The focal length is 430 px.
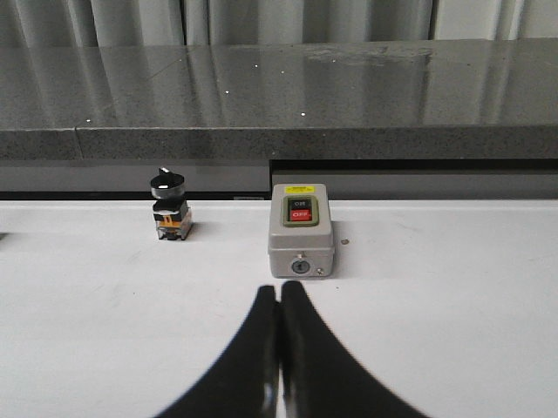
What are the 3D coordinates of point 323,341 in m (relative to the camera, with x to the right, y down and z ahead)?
(0.009, 0.027, 0.082)

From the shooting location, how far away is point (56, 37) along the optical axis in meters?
1.087

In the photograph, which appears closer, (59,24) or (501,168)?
(501,168)

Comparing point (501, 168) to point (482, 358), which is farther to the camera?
point (501, 168)

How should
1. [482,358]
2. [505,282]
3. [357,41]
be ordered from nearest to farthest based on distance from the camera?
[482,358], [505,282], [357,41]

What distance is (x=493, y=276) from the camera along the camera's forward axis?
0.388 metres

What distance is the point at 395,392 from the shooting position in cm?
28.8

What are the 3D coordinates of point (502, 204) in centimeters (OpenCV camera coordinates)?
(26.3, 0.6, 50.4)

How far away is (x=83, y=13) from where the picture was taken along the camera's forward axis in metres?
1.027

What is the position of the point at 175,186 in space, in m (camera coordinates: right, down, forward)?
(-0.101, -0.012, 0.432)

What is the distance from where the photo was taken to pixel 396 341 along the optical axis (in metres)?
0.326

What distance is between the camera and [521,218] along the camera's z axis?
0.476 metres

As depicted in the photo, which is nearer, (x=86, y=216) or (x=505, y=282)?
(x=505, y=282)

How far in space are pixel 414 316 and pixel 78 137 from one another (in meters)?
0.407

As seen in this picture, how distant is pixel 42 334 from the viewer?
343 mm

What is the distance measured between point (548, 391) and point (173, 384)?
25.0cm

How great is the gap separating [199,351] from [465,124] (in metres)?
0.359

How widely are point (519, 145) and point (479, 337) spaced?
241 millimetres

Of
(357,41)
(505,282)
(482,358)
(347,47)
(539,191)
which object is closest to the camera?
(482,358)

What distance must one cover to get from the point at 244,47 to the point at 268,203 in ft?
1.907

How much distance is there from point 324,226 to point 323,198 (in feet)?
0.168

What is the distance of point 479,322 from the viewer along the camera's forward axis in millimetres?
339

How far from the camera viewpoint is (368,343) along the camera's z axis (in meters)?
0.325
